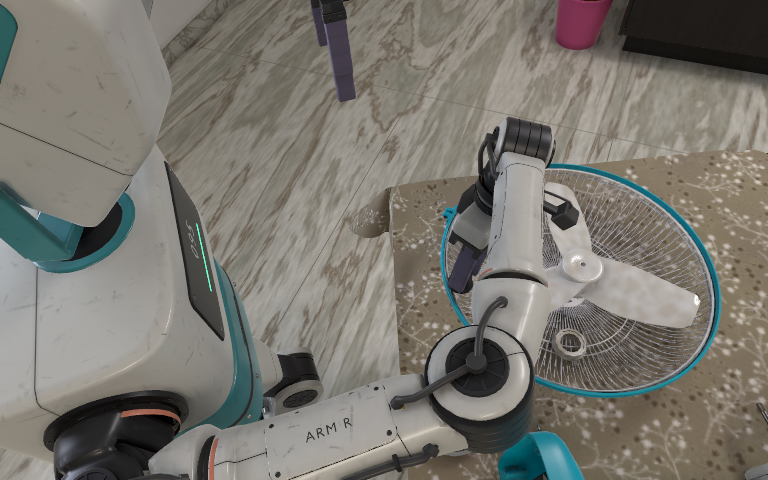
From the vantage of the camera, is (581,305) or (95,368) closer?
(95,368)

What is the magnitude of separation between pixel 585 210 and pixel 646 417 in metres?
0.397

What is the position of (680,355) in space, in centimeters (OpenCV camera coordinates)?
(46.7, 18.2, 80.4)

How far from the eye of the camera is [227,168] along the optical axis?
224.1 cm

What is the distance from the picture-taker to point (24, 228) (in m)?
0.402

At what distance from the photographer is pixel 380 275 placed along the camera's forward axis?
1.866 meters

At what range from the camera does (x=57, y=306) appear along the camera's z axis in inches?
17.33

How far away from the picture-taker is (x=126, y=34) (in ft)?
1.026

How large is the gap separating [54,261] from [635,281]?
0.842 meters

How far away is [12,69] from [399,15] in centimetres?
273.3

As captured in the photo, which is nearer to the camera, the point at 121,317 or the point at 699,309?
the point at 121,317

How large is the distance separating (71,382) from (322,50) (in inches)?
98.95

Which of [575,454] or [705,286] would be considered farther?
[705,286]

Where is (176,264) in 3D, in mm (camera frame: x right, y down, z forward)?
(-192, 23, 472)

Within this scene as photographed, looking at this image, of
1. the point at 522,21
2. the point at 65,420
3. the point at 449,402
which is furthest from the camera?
the point at 522,21

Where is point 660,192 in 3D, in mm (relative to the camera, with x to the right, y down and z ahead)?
(566, -97, 1045)

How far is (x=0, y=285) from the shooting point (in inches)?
18.04

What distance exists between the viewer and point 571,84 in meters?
2.345

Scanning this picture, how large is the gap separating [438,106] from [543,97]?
1.558 ft

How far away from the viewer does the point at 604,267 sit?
892 millimetres

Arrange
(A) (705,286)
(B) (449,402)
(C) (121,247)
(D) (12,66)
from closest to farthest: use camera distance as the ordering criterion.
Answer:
(D) (12,66)
(B) (449,402)
(C) (121,247)
(A) (705,286)

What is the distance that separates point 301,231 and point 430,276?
1.113 metres

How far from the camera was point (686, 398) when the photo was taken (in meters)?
0.816
